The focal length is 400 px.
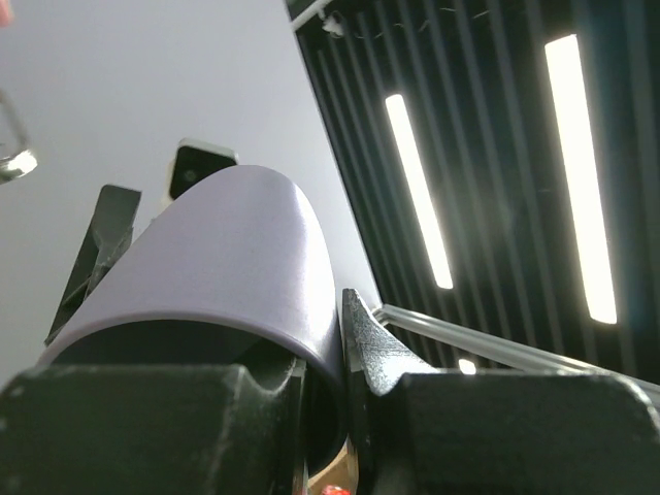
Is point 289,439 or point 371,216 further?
point 371,216

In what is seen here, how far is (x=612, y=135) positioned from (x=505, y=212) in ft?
1.935

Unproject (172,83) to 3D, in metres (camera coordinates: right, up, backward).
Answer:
(-0.281, 0.293, -0.699)

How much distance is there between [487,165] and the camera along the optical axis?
2.026 meters

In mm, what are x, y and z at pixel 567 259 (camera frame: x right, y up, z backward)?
(1117, -42, -1908)

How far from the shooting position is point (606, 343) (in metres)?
1.938

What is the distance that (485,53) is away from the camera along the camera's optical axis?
5.747 feet

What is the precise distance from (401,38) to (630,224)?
1.395 metres

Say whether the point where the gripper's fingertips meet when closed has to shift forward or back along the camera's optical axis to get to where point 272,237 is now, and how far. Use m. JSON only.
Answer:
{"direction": "back", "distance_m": 0.034}

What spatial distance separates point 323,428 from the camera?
0.334ft

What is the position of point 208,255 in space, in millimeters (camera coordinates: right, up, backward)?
(-31, -1, -99)

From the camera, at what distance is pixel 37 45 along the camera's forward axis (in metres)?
0.588

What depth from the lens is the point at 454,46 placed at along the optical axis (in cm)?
187.6

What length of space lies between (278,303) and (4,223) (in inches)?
26.83

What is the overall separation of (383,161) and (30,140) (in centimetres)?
217.2

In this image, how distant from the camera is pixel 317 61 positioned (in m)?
2.622

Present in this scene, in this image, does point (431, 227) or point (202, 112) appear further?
point (431, 227)

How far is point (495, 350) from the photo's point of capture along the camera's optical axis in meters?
0.748

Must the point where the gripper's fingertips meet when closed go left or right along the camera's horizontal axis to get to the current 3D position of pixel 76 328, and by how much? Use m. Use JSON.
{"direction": "left", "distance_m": 0.052}

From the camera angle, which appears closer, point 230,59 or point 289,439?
point 289,439

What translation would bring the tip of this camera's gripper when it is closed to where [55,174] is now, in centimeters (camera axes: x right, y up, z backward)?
(-42.6, 13.4, -46.4)

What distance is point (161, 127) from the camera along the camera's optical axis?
27.36 inches

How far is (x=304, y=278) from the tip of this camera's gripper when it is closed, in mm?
42

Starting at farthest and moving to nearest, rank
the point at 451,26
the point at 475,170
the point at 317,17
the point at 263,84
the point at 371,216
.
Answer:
the point at 371,216 > the point at 317,17 > the point at 475,170 > the point at 451,26 > the point at 263,84

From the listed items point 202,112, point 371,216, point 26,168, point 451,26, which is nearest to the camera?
point 26,168

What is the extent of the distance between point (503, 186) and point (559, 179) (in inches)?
9.90

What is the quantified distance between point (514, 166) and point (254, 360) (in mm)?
2084
